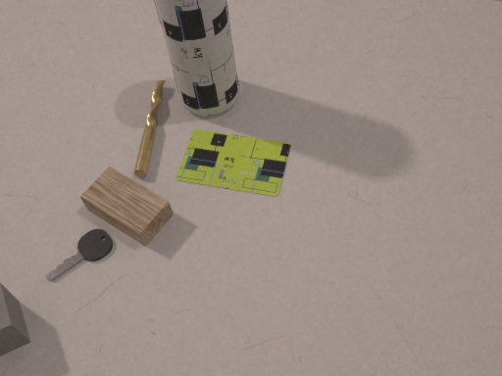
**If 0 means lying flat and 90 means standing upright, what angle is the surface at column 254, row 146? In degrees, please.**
0 deg

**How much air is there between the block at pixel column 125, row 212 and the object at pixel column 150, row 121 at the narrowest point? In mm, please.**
11 millimetres

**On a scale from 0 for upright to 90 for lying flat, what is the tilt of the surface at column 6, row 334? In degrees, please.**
0 deg

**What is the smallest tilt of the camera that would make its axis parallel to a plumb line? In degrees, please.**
34 deg

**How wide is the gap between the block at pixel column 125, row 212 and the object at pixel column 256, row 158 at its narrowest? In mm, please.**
27 millimetres

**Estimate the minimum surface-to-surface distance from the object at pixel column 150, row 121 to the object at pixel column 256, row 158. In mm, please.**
24 millimetres

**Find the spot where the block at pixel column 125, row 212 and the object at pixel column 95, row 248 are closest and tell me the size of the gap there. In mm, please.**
7 millimetres

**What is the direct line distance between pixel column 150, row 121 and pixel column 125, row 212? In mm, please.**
100 millimetres

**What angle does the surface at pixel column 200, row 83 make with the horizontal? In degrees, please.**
90 deg

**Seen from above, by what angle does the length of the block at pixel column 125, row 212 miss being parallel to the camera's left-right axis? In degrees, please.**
35 deg

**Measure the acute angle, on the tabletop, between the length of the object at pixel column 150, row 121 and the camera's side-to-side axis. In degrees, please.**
85 deg

